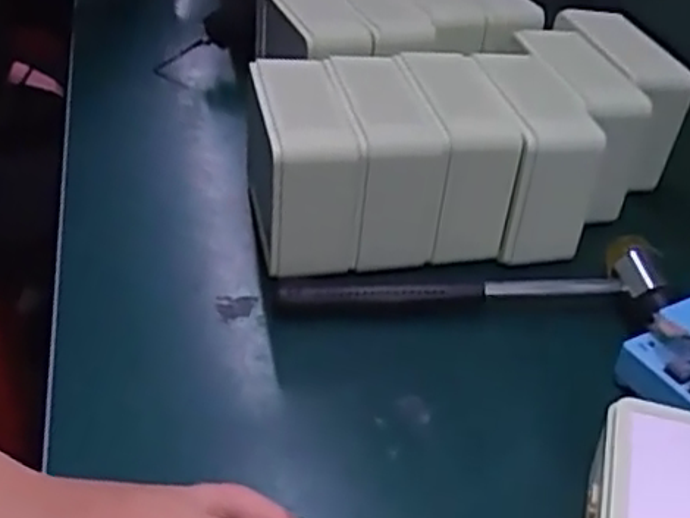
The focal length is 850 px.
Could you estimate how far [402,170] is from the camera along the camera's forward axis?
1.771 ft

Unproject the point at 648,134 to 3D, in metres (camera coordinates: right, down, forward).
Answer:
(0.224, -0.092, 0.641)

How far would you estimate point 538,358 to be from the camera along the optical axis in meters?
0.562

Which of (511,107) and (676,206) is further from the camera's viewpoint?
(676,206)

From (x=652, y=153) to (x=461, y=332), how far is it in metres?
0.236

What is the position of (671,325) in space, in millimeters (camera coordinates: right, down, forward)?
(187, 38, 495)

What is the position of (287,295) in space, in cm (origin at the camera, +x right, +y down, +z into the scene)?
(-3.8, 2.4, 55.1)

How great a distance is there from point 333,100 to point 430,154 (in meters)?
0.079

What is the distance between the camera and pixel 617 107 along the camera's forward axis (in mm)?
629

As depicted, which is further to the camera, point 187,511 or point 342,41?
point 342,41

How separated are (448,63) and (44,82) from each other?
594 millimetres

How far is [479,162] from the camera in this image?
568mm

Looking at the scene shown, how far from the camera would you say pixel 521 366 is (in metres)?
0.563

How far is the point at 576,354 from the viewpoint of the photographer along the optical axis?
558 millimetres

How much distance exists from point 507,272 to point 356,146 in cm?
14.0

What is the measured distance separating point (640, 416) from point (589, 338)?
0.445ft

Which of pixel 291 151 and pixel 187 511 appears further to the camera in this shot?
pixel 291 151

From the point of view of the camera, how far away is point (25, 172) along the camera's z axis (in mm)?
944

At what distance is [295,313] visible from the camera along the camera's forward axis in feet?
1.806

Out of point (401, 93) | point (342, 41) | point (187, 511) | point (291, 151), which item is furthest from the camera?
point (342, 41)

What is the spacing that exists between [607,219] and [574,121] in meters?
0.112

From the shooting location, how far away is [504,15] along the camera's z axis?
0.762 metres

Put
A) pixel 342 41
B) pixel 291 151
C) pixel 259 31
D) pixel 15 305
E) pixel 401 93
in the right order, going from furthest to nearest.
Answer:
pixel 15 305 > pixel 259 31 > pixel 342 41 > pixel 401 93 > pixel 291 151
